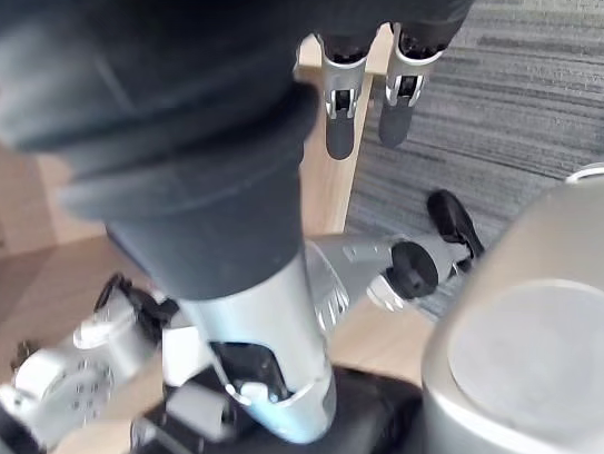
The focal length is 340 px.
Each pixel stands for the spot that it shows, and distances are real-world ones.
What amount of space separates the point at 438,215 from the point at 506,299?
678 mm

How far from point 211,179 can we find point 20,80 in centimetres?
3.1

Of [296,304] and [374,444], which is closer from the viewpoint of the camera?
[296,304]

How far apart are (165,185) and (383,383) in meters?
0.149

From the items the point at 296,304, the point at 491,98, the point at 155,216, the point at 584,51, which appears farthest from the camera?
the point at 491,98

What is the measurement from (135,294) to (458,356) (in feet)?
0.932

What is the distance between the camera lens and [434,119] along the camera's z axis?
28.39 inches

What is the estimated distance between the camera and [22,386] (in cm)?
24.4

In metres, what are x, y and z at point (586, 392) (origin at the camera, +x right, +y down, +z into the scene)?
(0.078, 0.045, 0.090)

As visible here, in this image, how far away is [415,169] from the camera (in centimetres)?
77.9

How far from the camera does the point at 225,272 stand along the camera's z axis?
8.8 cm

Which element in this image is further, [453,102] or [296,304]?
[453,102]

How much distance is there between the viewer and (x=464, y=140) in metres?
0.693

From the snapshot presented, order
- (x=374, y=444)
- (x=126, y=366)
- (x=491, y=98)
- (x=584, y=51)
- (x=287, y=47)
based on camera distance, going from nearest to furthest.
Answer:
1. (x=287, y=47)
2. (x=374, y=444)
3. (x=126, y=366)
4. (x=584, y=51)
5. (x=491, y=98)

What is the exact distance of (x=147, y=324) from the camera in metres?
0.299

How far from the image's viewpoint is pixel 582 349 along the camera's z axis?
97 millimetres

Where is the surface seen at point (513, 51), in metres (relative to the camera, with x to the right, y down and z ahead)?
(0.361, -0.299, 0.597)

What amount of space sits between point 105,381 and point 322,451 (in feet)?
0.740

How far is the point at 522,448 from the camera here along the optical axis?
89mm

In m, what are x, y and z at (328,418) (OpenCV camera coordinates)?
(0.012, 0.083, 0.141)

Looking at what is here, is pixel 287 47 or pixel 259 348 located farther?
pixel 259 348

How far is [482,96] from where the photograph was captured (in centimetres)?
64.8

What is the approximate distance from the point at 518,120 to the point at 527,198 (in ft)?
0.471
